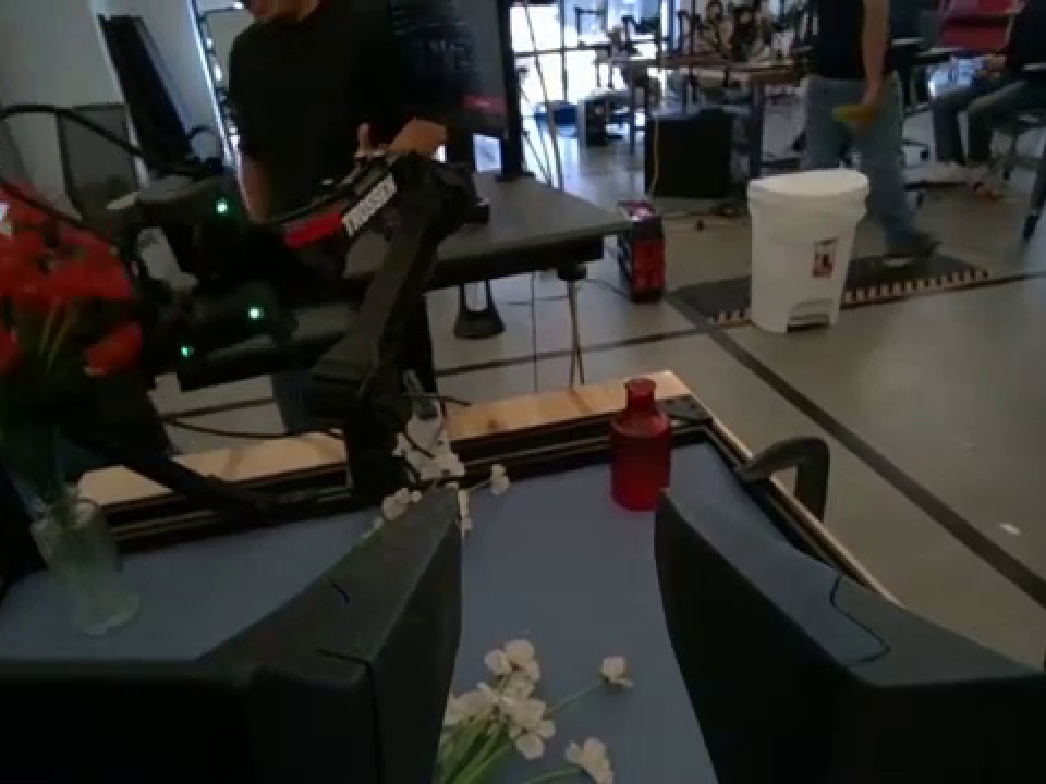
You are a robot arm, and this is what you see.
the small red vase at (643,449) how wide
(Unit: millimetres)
It's about 54 mm across.
